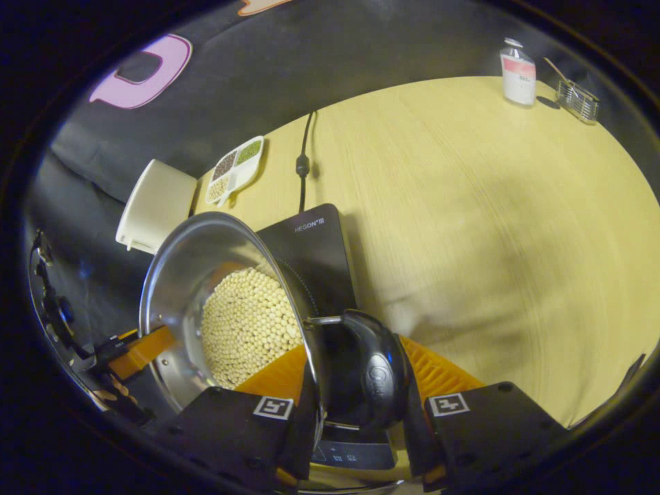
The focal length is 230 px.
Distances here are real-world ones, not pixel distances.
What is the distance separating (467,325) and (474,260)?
3.03 inches

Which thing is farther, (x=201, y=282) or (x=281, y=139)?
(x=281, y=139)

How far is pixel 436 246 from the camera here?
215 mm

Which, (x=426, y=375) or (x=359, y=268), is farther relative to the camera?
(x=359, y=268)

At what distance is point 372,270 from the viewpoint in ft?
0.776

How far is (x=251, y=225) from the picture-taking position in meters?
0.354

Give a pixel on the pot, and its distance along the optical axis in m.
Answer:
(217,302), 0.239 m

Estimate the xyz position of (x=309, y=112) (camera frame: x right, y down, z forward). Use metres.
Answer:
(-0.056, -0.339, 0.404)

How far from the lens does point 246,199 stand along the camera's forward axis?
15.21 inches

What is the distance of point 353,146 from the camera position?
317 mm

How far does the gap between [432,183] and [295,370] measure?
0.260 meters

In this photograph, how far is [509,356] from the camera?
140 mm

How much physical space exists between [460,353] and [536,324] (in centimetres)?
9.2

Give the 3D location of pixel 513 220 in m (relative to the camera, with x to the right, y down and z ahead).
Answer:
(0.203, -0.037, 0.182)

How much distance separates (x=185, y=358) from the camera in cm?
22.0

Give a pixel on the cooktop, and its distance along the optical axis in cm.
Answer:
(313, 247), 21.6 cm

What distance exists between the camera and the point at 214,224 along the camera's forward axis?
0.617ft

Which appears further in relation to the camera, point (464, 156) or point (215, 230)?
point (464, 156)

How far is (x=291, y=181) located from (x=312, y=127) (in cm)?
15.7
